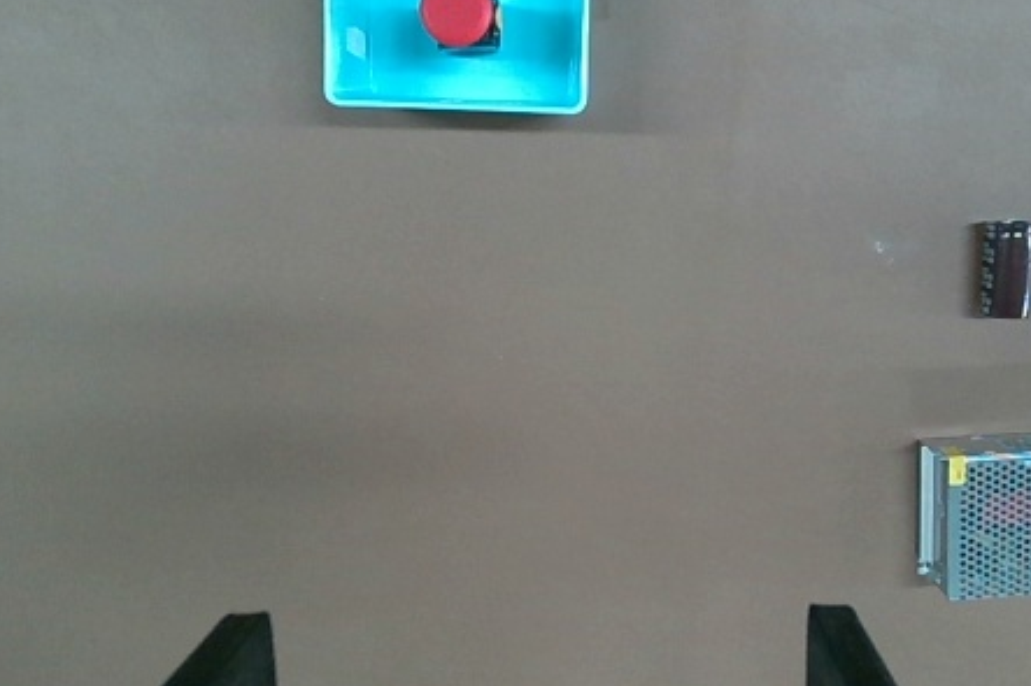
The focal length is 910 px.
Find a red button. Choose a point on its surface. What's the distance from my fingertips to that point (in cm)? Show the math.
Where the fingertips would meet: pixel (546, 629), depth ≈ 16.4 cm
Red button: pixel (452, 1), depth ≈ 47.9 cm
Forward = object depth - fingertip depth = 47.9 - 16.4 = 31.5 cm
Right of the fingertips ≈ -7.0 cm
Down from the fingertips ≈ -21.6 cm
Straight-line distance = √(forward² + right² + down²) = √(31.5² + (-7.0)² + (-21.6)²) = 38.8 cm
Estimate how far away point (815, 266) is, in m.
0.586
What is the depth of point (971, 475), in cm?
57.2
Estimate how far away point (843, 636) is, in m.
0.136
